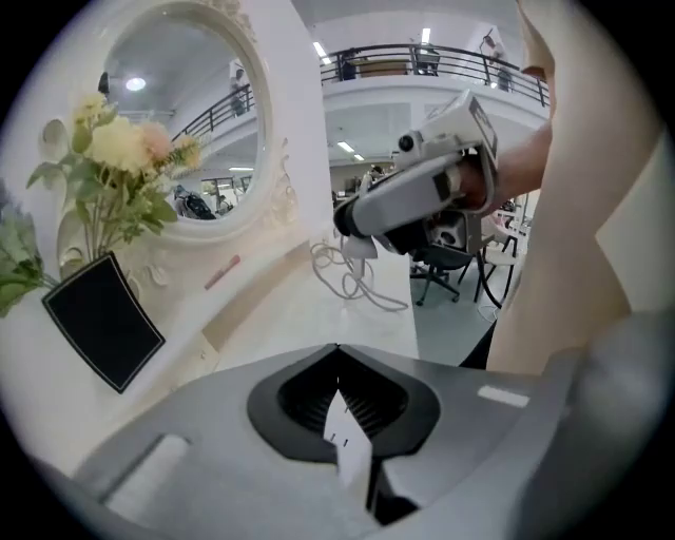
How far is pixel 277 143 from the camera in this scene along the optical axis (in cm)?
44.9

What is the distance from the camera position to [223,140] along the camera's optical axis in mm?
306

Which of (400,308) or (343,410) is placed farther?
(400,308)

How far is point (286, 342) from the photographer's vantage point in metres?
0.251

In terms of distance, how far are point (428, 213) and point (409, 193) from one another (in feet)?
0.068

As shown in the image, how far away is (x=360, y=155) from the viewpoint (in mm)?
4136

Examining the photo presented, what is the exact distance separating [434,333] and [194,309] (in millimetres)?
1454

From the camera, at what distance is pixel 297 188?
0.618 meters

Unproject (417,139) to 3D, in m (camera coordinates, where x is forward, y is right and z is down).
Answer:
(0.121, 0.078, -0.127)

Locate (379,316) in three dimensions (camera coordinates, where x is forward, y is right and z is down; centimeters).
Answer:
(29.4, 8.0, 9.3)

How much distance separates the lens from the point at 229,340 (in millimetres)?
250

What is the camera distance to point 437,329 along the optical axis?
1.162 meters

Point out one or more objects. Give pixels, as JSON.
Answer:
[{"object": "white power strip", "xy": [349, 448]}]

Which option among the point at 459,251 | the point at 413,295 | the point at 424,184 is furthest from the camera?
the point at 413,295

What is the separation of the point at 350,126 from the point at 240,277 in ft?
15.636

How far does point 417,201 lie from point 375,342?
221 millimetres

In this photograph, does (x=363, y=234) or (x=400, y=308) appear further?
(x=400, y=308)

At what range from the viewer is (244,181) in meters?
0.406
